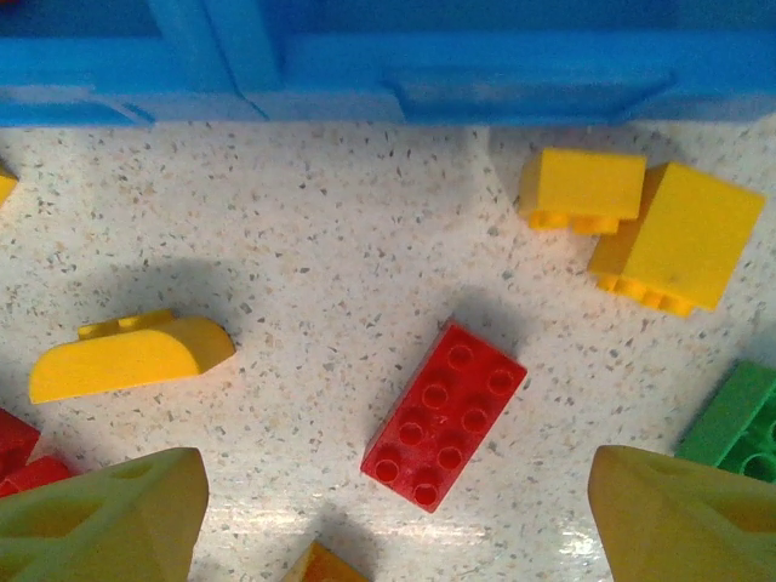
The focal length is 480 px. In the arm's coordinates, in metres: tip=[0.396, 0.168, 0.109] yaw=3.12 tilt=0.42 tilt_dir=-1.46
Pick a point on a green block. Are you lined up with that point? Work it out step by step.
Green block: pixel (731, 439)
Going straight down, the gripper lands at: (407, 384)
Gap right in the image ≈ 0.109 m
Gap up in the image ≈ -0.018 m
Image right, in the arm's axes = (cos(yaw), sin(yaw)) = (cos(3.12), sin(3.12)) = (-1.000, 0.022)
Image up, in the arm's axes = (-sin(yaw), cos(yaw)) = (-0.022, -1.000)
Move = gap right × image right + gap up × image up = 0.109 × (-1.000, 0.022) + (-0.018) × (-0.022, -1.000) = (-0.109, 0.020) m
New position = tip + move = (0.396, 0.168) + (-0.109, 0.020) = (0.287, 0.188) m
Length of the move = √((-0.109)² + 0.020²) = 0.111 m
Lined up (within 0.02 m)? 0.111 ≥ 0.02, so no
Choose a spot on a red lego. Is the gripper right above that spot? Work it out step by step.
Red lego: pixel (464, 382)
Going straight down, the gripper lands at: (407, 384)
Gap right in the image ≈ 0.020 m
Gap up in the image ≈ 0.000 m
Image right, in the arm's axes = (cos(yaw), sin(yaw)) = (cos(3.12), sin(3.12)) = (-1.000, 0.022)
Image up, in the arm's axes = (-sin(yaw), cos(yaw)) = (-0.022, -1.000)
Move = gap right × image right + gap up × image up = 0.020 × (-1.000, 0.022) + 0.000 × (-0.022, -1.000) = (-0.020, 0.000) m
New position = tip + move = (0.396, 0.168) + (-0.020, 0.000) = (0.376, 0.168) m
Length of the move = √((-0.020)² + 0.000²) = 0.02000 m
Lined up (within 0.02 m)? 0.02000 ≥ 0.02, so no
